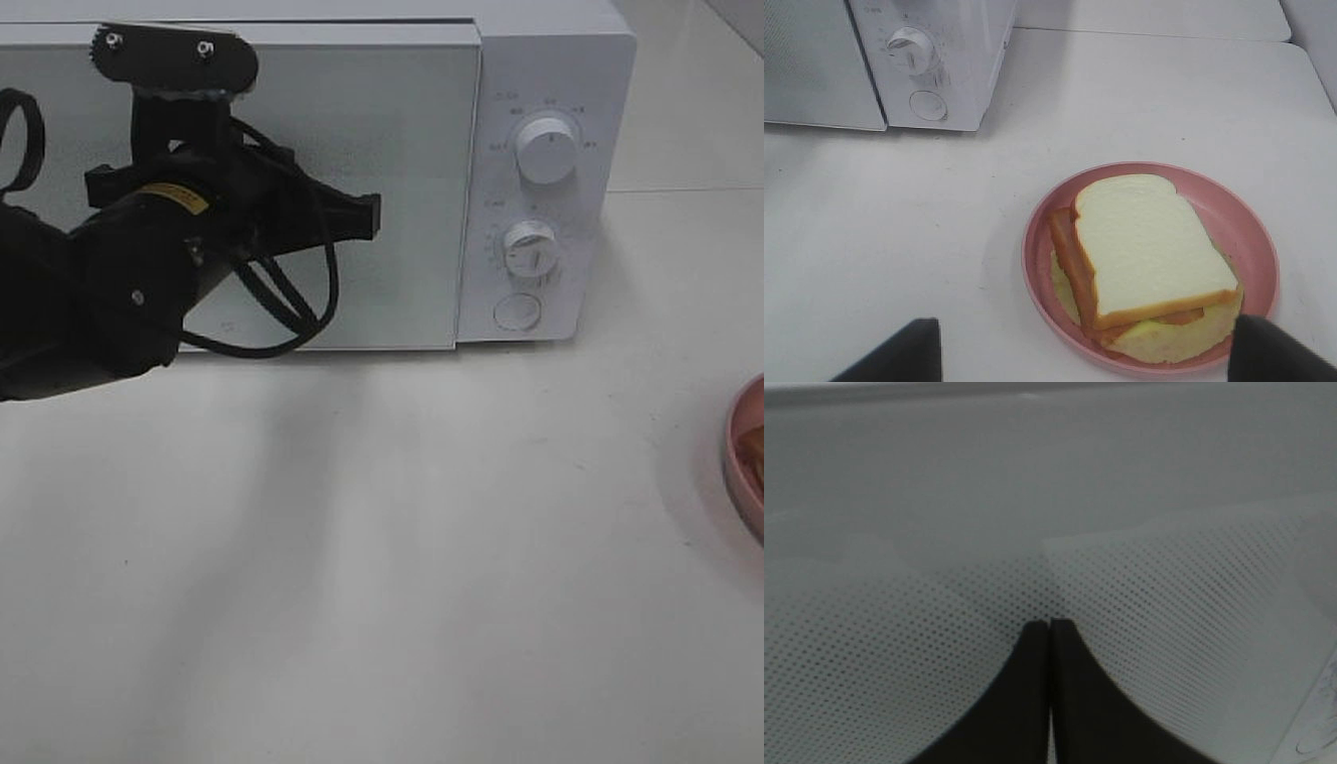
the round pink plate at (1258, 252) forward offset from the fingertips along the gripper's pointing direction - 284 millimetres
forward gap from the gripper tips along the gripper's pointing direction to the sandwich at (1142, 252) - 245 millimetres
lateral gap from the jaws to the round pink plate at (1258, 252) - right 151 millimetres
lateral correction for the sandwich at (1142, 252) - right
